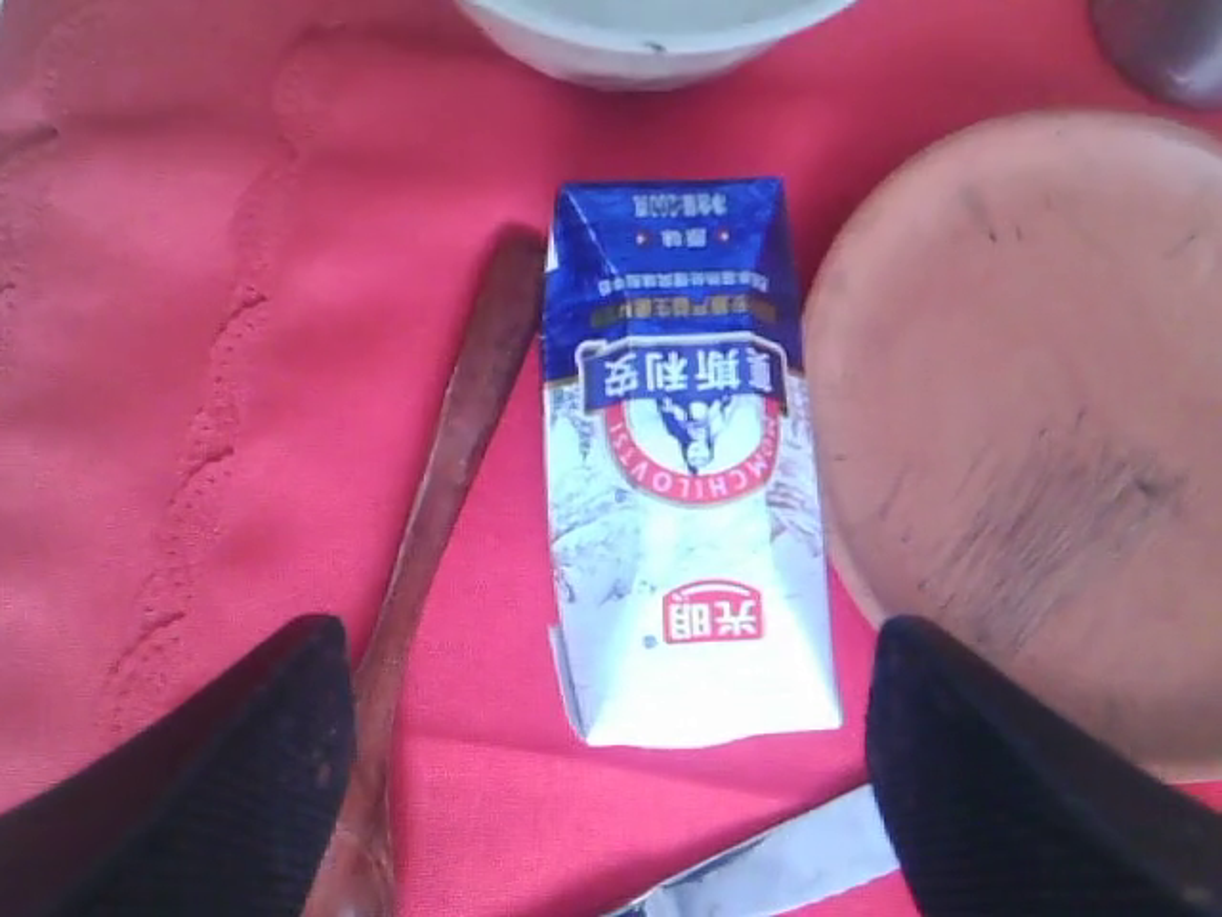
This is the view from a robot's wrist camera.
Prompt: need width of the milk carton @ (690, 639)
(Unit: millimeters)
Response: 50 mm

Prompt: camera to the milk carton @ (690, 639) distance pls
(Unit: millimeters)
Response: 156 mm

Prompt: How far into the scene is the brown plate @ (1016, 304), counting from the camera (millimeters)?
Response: 221 mm

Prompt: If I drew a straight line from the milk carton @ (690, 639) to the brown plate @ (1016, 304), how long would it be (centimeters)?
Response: 12.2 cm

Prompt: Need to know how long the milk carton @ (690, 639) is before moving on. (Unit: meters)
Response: 0.101 m

